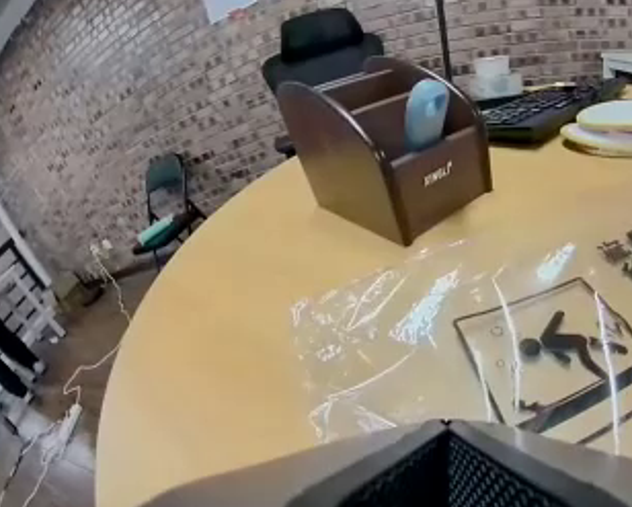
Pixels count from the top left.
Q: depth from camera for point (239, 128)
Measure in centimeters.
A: 191.9
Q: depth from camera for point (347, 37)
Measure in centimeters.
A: 118.7
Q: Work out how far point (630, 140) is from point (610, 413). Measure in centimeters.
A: 27.3
